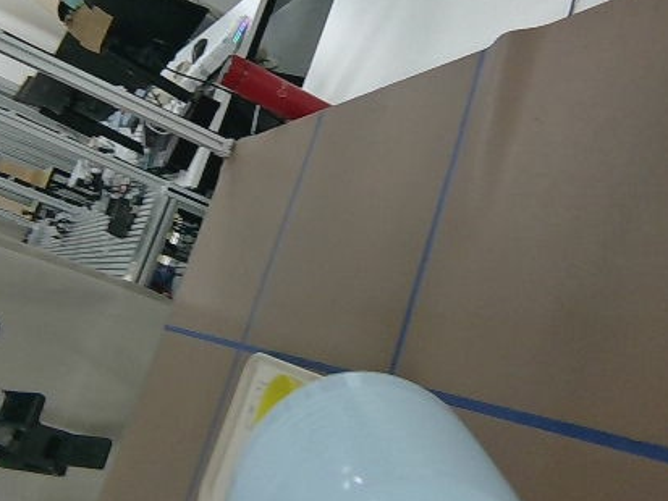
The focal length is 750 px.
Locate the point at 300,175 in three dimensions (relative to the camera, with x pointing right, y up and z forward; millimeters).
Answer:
(-55, 121, 1197)

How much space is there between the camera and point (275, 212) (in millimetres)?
1225

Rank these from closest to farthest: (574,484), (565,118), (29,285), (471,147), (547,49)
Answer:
(574,484) → (565,118) → (547,49) → (471,147) → (29,285)

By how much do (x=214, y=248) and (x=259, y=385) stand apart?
17.48 inches

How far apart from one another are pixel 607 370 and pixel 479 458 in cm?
42.9

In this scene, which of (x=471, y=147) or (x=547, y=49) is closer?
(x=547, y=49)

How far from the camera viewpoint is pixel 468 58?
88.8cm

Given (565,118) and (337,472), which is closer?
(337,472)

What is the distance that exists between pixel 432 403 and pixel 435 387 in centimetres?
54.7

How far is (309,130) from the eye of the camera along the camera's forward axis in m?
1.235

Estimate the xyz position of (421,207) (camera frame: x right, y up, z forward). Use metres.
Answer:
(0.100, 0.049, 0.859)

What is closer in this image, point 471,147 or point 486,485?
point 486,485

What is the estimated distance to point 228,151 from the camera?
152.9cm

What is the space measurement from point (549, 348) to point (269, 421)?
0.467 meters

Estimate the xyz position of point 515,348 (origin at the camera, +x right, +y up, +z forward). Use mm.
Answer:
(156, -84, 654)

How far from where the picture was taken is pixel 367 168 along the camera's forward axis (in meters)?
1.006

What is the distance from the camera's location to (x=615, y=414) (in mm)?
546

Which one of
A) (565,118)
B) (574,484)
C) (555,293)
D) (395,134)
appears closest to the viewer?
(574,484)

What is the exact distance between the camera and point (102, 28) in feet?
7.024

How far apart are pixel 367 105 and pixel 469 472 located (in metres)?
0.949

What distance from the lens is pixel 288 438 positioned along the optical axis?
0.182 meters

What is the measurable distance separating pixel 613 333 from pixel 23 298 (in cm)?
162.6

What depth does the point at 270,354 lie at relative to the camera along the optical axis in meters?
1.046
